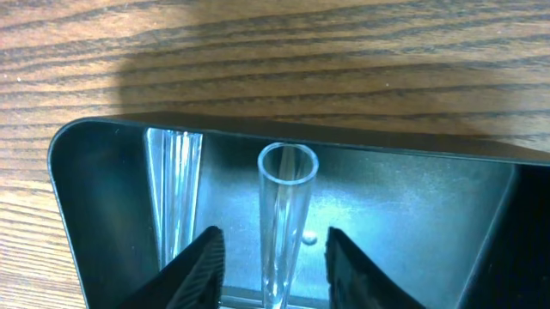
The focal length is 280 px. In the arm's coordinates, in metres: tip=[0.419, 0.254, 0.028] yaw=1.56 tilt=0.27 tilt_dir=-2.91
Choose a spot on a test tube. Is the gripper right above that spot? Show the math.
Test tube: at (288, 193)
Spot straight below the gripper: (286, 193)
Error right in the picture ~ 0.001 m
Error up in the picture ~ 0.000 m
Picture right, in the arm's axes = (cos(yaw), sin(yaw)) = (cos(1.56), sin(1.56)) = (0.011, 1.000)
Picture up, in the arm's axes = (-sin(yaw), cos(yaw)) = (-1.000, 0.011)
Move = error right * picture right + error up * picture up = 0.001 * (0.011, 1.000) + 0.000 * (-1.000, 0.011) = (0.000, 0.001) m
Goal = tip + move = (0.419, 0.254) + (0.000, 0.001) = (0.419, 0.255) m
Distance to move = sqrt(0.000**2 + 0.001**2) = 0.001 m
Lined up (within 0.02 m)? 0.001 < 0.02, so yes
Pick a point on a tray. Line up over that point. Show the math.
Tray: at (87, 197)
Spot straight below the gripper: (286, 193)
Error right in the picture ~ -0.075 m
Error up in the picture ~ 0.010 m
Picture right, in the arm's axes = (cos(yaw), sin(yaw)) = (cos(1.56), sin(1.56)) = (0.011, 1.000)
Picture up, in the arm's axes = (-sin(yaw), cos(yaw)) = (-1.000, 0.011)
Move = error right * picture right + error up * picture up = -0.075 * (0.011, 1.000) + 0.010 * (-1.000, 0.011) = (-0.011, -0.075) m
Goal = tip + move = (0.419, 0.254) + (-0.011, -0.075) = (0.408, 0.179) m
Distance to move = sqrt((-0.011)**2 + (-0.075)**2) = 0.076 m
Lined up already (within 0.02 m)? 0.076 >= 0.02, so no
